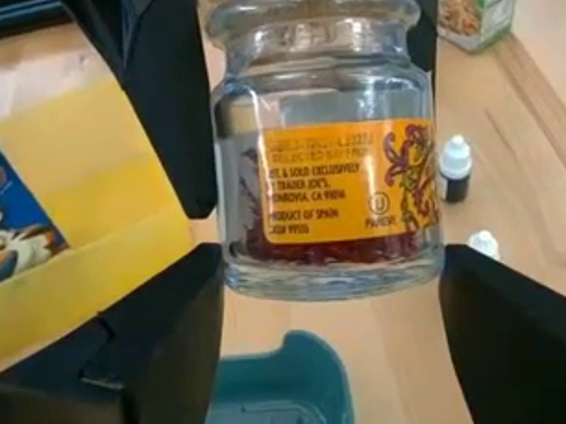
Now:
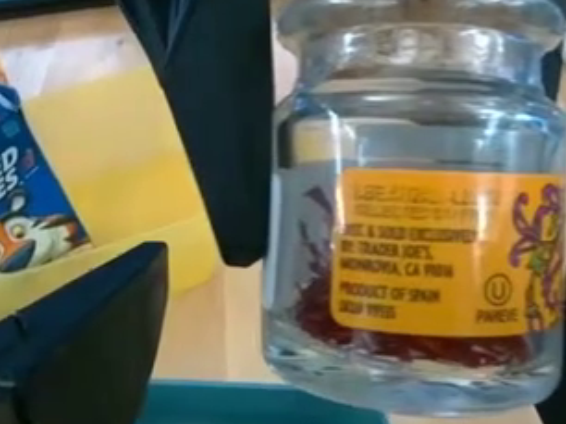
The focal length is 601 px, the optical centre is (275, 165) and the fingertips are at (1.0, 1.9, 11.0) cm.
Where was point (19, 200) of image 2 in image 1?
out of view
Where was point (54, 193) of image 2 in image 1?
[29, 205]
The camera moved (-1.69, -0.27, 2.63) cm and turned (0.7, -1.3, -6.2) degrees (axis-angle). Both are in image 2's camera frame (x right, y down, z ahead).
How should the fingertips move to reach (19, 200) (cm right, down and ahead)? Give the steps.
Match in image 1: out of view, so can't triangulate
Depth by eye ~ 28.4 cm
Right of the camera = (x - centre x) * depth / focal length = (19 - 275) * 28.4 / 601 = -12.1 cm
Down from the camera = (y - centre y) * depth / focal length = (200 - 165) * 28.4 / 601 = 1.7 cm
Offset = (right, down, depth) - fingertips = (-12.1, 1.7, 28.4) - (1.0, 1.9, 11.0) = (-13.1, -0.2, 17.4) cm
Between the fingers? no
